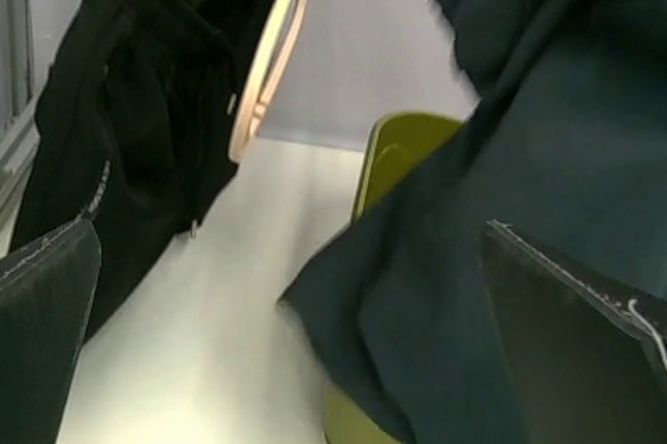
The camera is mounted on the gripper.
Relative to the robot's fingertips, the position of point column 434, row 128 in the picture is higher.
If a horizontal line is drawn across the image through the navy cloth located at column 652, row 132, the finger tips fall below it.
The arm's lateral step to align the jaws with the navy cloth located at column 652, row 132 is 6.6 inches to the right.
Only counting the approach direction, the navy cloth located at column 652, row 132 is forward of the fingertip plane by 5.0 inches.
